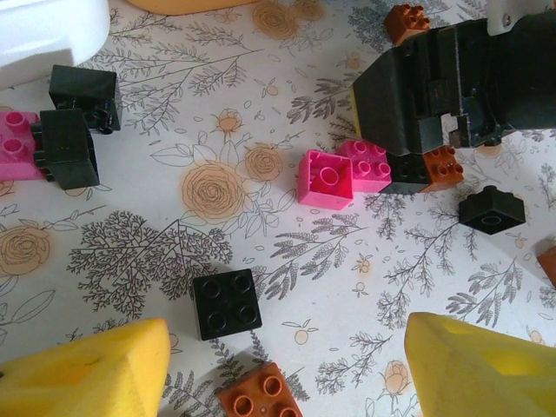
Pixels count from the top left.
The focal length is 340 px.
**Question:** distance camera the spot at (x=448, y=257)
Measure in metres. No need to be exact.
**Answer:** I'd estimate 0.25 m.

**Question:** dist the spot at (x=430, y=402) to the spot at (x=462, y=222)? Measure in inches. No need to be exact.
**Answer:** Best guess: 9 in.

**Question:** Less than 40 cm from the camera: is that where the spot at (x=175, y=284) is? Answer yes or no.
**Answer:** Yes.

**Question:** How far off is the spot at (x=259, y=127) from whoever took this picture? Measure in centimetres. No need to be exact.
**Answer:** Maybe 24 cm.

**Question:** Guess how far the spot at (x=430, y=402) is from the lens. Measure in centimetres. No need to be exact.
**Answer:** Approximately 8 cm.

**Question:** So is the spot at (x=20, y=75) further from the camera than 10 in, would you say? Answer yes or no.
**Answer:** No.

